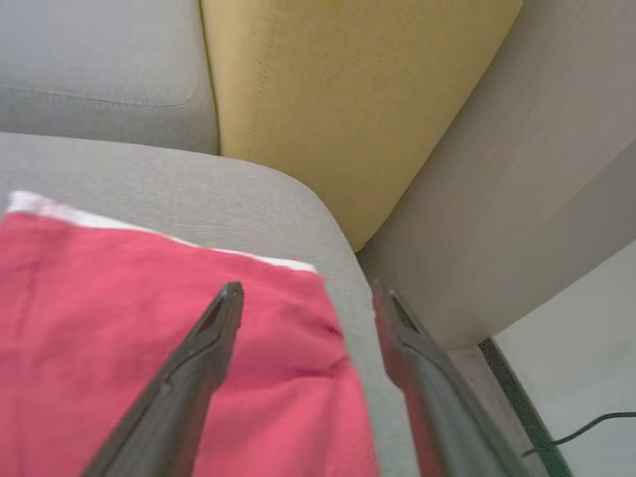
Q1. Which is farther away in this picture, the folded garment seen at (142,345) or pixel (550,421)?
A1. pixel (550,421)

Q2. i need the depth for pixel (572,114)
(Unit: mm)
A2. 376

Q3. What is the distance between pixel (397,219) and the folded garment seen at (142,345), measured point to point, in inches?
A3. 20

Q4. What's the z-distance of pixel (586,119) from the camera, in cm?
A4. 36

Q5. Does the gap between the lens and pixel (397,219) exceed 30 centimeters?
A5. yes

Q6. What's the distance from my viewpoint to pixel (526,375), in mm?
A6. 665

